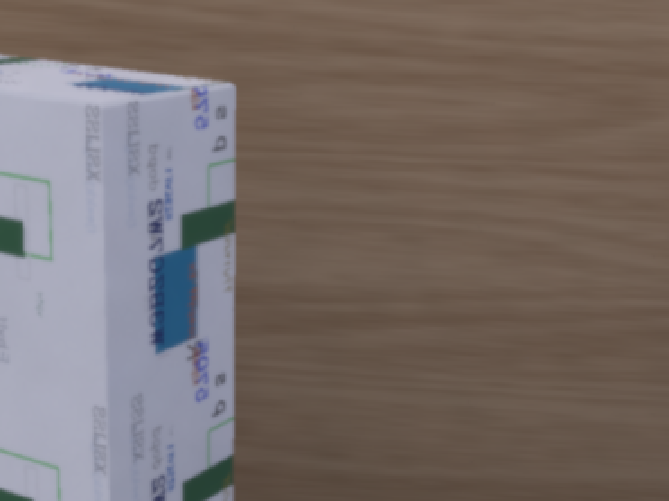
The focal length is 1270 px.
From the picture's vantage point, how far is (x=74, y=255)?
0.229 metres

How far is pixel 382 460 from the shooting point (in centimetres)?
36.1

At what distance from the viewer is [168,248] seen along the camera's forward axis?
0.240 m

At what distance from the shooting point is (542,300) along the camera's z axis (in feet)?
1.126

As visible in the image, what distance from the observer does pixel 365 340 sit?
0.353 meters

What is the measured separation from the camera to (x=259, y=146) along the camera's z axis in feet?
1.123
